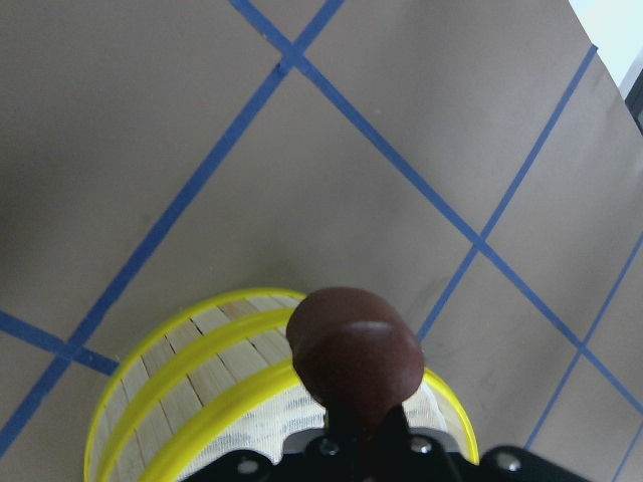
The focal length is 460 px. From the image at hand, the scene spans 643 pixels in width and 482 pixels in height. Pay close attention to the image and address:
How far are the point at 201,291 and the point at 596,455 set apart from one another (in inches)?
23.12

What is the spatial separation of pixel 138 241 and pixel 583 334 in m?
0.502

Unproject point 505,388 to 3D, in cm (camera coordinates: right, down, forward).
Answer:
(19.1, 15.7, 49.3)

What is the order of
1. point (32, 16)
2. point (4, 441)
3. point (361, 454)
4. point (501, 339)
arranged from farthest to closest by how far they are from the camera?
point (501, 339) > point (4, 441) > point (32, 16) > point (361, 454)

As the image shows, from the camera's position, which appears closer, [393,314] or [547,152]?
[393,314]

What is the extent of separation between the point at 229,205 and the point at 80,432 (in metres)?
0.172

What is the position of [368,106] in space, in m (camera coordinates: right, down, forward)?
(0.032, -0.101, 0.352)

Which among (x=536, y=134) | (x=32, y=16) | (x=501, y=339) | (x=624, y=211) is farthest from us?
(x=624, y=211)

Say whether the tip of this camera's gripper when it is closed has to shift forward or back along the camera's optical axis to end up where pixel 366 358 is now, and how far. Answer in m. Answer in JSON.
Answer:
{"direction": "back", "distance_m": 0.023}

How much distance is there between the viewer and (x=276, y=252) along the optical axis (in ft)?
1.103

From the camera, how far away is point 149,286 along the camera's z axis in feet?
0.975

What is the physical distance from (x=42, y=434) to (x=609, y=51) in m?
0.594

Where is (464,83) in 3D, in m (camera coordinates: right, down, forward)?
(0.117, -0.132, 0.392)

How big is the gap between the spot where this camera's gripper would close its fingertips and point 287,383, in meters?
0.061

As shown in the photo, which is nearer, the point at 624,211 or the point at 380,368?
the point at 380,368

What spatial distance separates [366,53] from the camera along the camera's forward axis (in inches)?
13.49

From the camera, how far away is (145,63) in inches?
10.79

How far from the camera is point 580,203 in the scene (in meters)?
0.497

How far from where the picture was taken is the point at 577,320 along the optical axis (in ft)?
1.750

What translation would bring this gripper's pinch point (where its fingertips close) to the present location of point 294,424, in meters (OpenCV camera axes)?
(-0.029, 0.046, 0.102)

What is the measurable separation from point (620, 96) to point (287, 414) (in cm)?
48.5

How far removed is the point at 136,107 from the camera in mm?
276

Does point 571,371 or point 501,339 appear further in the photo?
point 571,371

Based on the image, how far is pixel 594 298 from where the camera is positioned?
54.2 centimetres

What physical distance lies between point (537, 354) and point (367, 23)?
0.387 meters

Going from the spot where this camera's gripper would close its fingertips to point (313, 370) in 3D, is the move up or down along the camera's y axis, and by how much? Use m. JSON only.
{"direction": "up", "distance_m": 0.019}

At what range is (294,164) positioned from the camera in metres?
0.331
